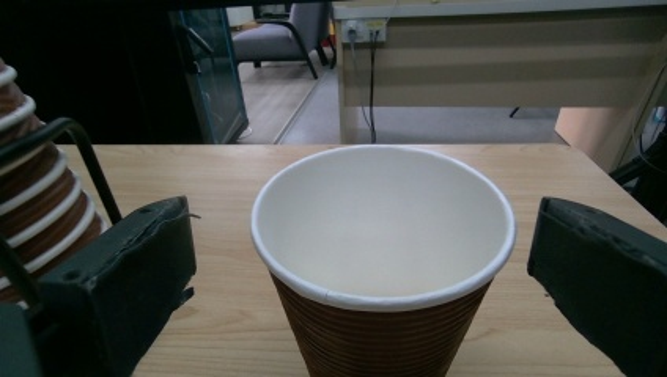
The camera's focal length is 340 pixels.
Which is farther out, the spot at (362,128) or the spot at (77,190)?
spot at (362,128)

i need the depth for the spot at (534,18)
Answer in m. Leave out the unit.
1.219

Distance of the spot at (508,115) from the lens (m)? Leave out the unit.
2.159

distance from the spot at (362,128) to the spot at (101,211) (m)? Leave out the unit.
1.402

